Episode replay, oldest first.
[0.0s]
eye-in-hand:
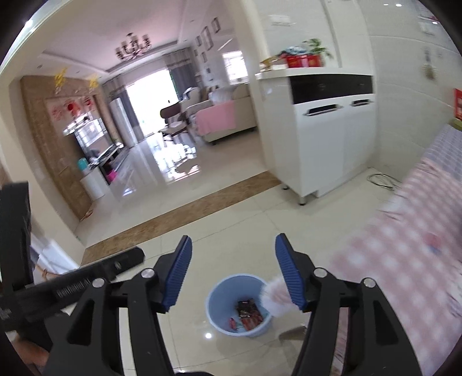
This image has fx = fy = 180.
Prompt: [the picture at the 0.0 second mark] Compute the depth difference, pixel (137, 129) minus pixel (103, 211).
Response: ~287 centimetres

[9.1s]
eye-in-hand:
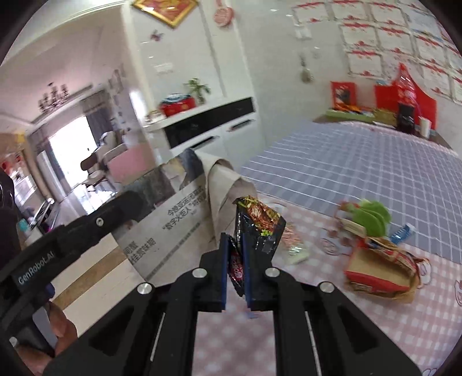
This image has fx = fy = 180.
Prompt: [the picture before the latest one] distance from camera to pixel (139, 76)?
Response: ~411 centimetres

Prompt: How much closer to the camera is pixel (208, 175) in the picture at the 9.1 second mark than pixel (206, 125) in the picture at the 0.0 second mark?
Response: 220 centimetres

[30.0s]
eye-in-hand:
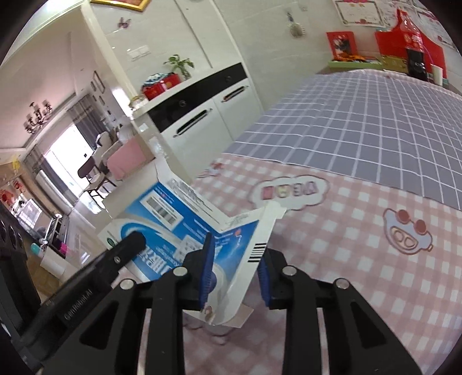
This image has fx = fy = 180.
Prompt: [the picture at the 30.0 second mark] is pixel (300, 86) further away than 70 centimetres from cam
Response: No

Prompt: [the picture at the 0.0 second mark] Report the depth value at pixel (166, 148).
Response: ~325 centimetres

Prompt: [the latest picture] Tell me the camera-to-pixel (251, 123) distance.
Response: ~137 centimetres

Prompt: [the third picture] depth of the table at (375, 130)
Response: ~21 centimetres

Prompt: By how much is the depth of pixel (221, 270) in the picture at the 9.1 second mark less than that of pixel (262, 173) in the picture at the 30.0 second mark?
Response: 17 centimetres

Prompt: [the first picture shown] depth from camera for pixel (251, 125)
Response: ~259 centimetres

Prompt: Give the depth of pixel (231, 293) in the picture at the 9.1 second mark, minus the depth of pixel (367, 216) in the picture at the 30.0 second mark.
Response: 8 centimetres

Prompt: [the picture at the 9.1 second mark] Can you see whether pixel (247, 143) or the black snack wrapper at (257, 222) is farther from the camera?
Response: Pixel (247, 143)

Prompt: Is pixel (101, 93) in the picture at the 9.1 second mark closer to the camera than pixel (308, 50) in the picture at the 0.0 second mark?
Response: No

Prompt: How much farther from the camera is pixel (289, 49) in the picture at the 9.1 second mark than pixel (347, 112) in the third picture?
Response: 66 centimetres

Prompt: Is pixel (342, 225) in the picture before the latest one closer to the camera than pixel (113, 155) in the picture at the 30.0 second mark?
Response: Yes

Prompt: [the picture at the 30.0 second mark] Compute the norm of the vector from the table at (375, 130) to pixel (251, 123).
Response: ~126 centimetres

